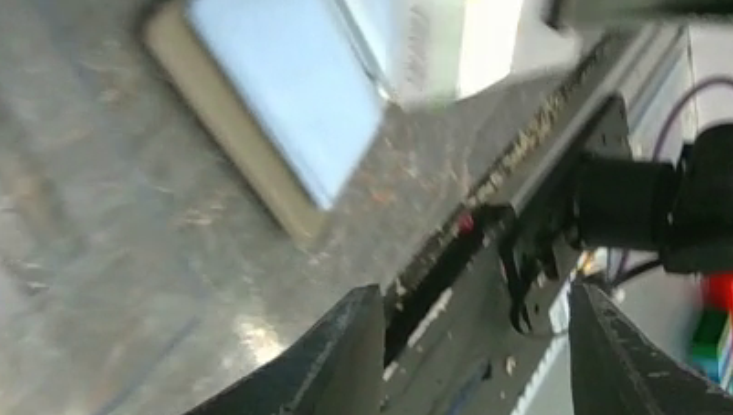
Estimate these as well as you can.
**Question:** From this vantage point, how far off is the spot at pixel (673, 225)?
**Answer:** Approximately 0.459 m.

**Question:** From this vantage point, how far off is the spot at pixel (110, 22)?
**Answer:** Approximately 0.250 m.

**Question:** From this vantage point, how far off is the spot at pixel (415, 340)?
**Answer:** Approximately 0.394 m.

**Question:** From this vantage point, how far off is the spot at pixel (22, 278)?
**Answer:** Approximately 0.235 m.

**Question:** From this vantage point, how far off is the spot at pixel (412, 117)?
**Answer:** Approximately 0.376 m.

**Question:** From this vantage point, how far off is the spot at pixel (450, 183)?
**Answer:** Approximately 0.410 m.

